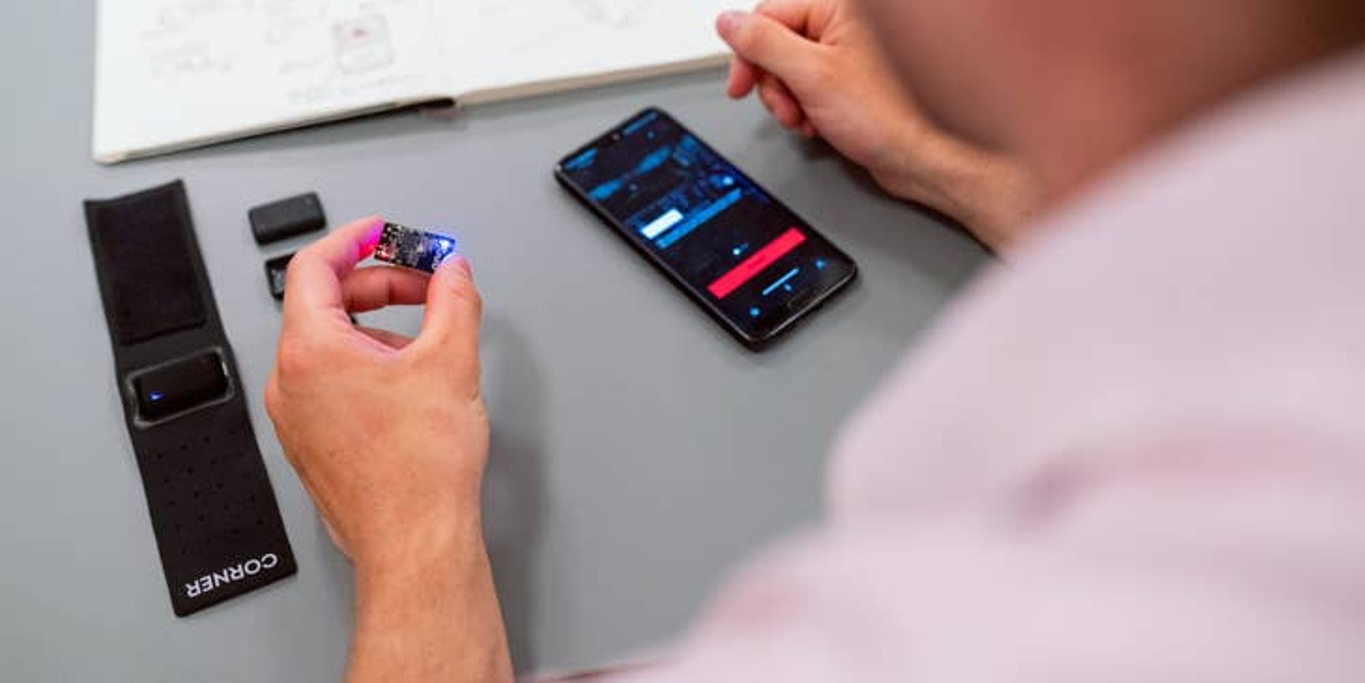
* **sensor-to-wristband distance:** 909 mm.
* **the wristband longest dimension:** 193 mm.
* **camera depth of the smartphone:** 957 mm.
